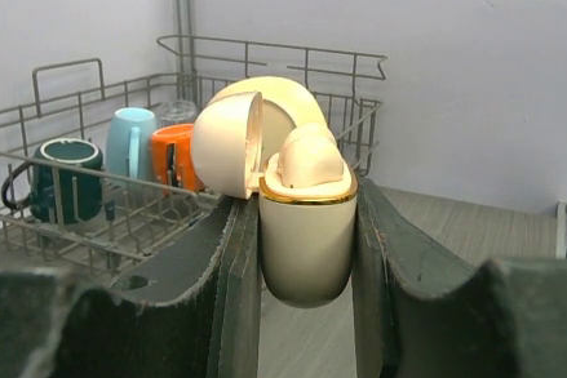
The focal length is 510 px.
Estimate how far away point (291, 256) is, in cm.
11.3
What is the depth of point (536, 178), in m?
0.798
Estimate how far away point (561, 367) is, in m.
0.030
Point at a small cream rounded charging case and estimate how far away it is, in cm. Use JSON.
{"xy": [308, 186], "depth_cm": 11.2}
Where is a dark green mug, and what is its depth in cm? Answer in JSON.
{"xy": [80, 205], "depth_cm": 64.0}
